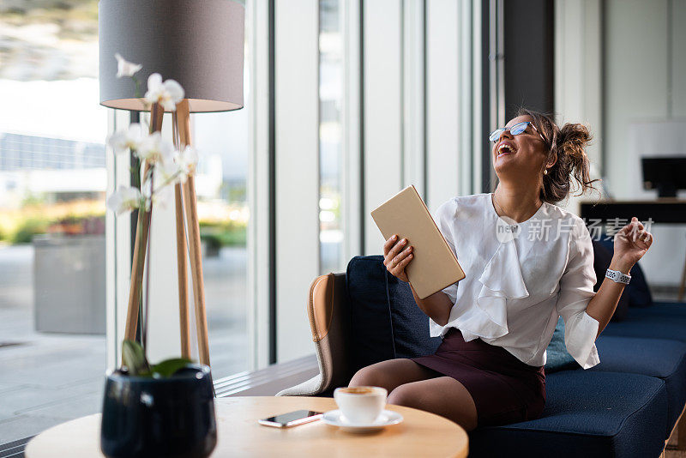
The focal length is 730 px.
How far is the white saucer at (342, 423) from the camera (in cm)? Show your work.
Edges: (320, 420), (402, 420)
Physical size ≈ 14.4 cm
Size in the image = 402 − 320 = 82 px
Distance from the camera = focal length × physical size ÷ size in the image = 730 × 14.4 ÷ 82 = 128.2 cm
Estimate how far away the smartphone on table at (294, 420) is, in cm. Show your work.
Edges: (262, 425), (322, 412)
Physical size ≈ 11.2 cm
Size in the image = √((322 − 262)² + (425 − 412)²) = 61 px
Distance from the camera = focal length × physical size ÷ size in the image = 730 × 11.2 ÷ 61 = 134.0 cm
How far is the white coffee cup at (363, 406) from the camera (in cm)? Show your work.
Edges: (333, 395), (387, 395)
Physical size ≈ 9.4 cm
Size in the image = 387 − 333 = 54 px
Distance from the camera = focal length × physical size ÷ size in the image = 730 × 9.4 ÷ 54 = 127.1 cm
